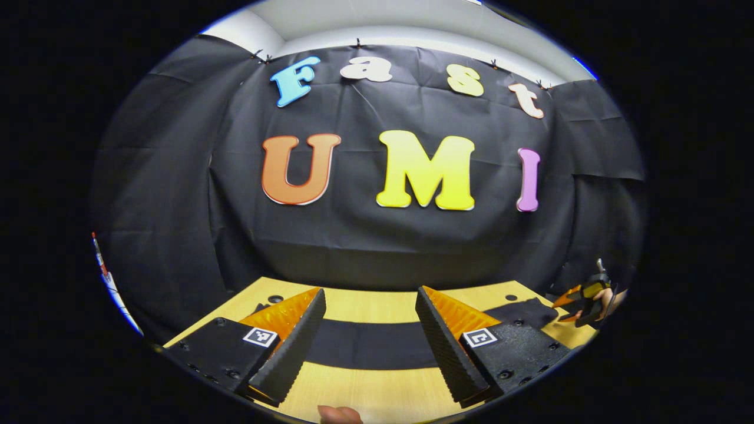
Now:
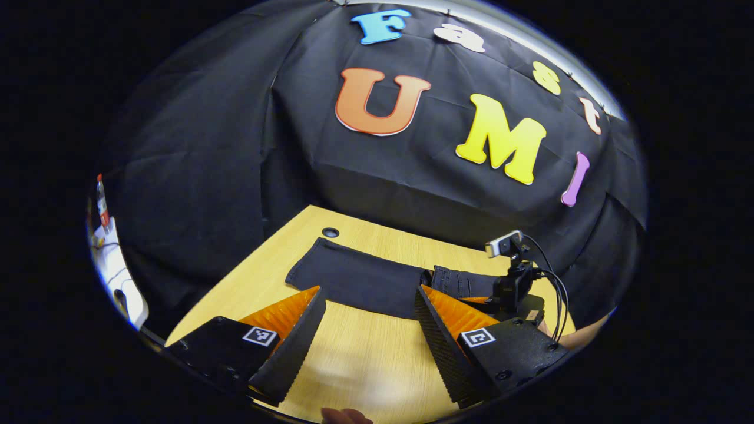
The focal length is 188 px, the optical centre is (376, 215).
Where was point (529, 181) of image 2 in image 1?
[470, 205]
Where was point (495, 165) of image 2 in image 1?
[423, 202]
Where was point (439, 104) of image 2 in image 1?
[352, 156]
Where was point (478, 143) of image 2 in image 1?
[397, 185]
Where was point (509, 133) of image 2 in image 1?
[430, 162]
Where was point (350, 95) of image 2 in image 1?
[272, 168]
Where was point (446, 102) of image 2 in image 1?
[357, 151]
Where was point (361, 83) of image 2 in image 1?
[280, 153]
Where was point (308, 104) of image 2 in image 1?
[240, 182]
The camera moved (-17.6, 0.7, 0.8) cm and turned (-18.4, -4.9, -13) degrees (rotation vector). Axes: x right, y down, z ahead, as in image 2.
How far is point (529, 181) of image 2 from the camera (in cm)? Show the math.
In image 1: (470, 205)
Lens distortion: too large to triangulate
Depth by eye ≈ 52.3 cm
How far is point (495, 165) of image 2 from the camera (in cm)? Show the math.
In image 1: (423, 202)
Lens distortion: too large to triangulate
Depth by eye ≈ 53.4 cm
